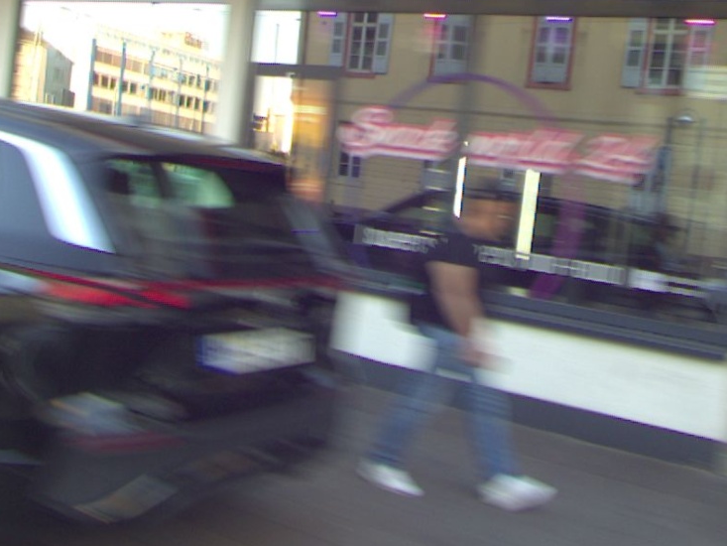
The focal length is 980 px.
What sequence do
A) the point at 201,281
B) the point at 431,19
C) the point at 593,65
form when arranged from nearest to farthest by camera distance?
the point at 201,281 < the point at 431,19 < the point at 593,65

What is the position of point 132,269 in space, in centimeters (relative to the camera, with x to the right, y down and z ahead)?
(-71, -1, 301)

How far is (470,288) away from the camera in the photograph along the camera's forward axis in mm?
4851

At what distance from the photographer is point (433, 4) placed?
695 centimetres

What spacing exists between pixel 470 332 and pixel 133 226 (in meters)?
2.03

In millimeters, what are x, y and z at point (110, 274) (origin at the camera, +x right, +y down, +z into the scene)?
(-757, 3, 2936)

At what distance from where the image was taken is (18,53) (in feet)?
30.7

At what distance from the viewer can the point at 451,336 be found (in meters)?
4.83

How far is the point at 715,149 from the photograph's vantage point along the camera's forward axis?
28.2m

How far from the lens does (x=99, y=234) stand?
120 inches

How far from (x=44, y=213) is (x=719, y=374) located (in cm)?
435

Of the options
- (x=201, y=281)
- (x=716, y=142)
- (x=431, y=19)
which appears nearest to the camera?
(x=201, y=281)

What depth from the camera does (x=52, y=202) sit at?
312 cm

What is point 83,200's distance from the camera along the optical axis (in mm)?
3031

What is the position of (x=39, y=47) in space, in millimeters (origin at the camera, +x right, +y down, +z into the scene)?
(-3240, -2171, 9608)

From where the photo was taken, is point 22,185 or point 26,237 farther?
point 22,185

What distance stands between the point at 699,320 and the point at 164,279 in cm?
409

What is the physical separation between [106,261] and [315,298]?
0.97m

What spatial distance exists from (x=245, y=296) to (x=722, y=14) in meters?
4.06

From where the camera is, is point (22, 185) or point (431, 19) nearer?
point (22, 185)

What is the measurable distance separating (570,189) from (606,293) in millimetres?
1769

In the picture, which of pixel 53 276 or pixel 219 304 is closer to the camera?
pixel 53 276

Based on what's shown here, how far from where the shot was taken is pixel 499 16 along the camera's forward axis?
6.62 metres
